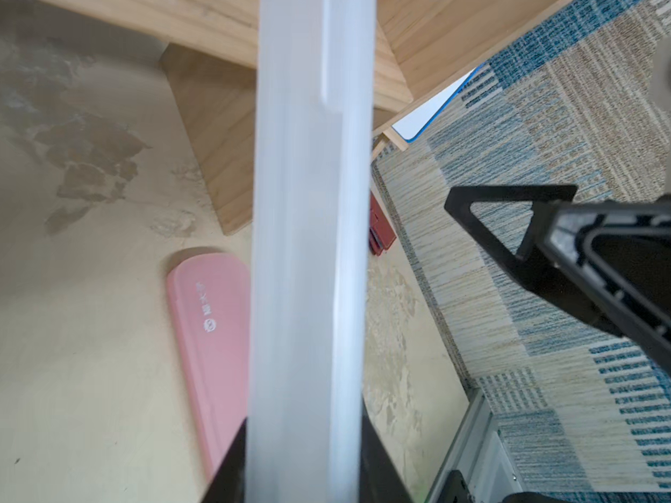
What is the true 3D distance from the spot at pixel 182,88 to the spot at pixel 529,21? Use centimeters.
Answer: About 30 cm.
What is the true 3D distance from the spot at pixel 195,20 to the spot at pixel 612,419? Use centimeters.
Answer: About 76 cm.
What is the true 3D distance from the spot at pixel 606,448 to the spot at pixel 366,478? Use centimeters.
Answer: About 74 cm.
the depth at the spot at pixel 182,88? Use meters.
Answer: The camera is 0.35 m from the spot at pixel 182,88.
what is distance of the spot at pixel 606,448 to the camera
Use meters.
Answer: It's about 0.63 m away.
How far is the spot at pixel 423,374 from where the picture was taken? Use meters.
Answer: Its depth is about 0.57 m.
